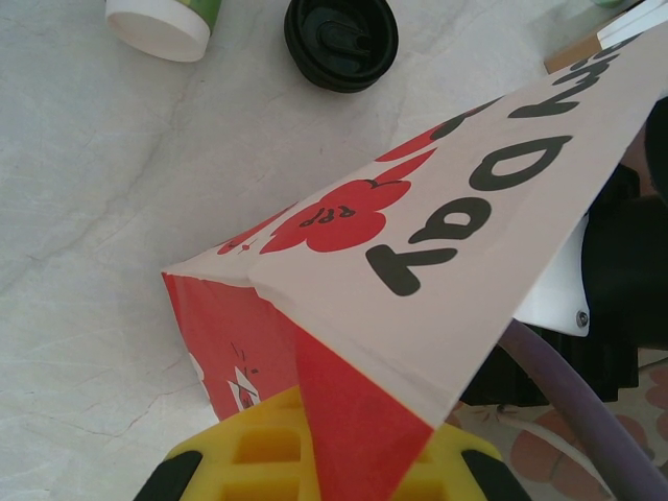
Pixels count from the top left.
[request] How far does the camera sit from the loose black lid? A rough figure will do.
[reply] 13 inches.
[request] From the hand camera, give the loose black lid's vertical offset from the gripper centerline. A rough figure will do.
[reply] Up by 3 inches.
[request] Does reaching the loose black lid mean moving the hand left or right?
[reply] Right.
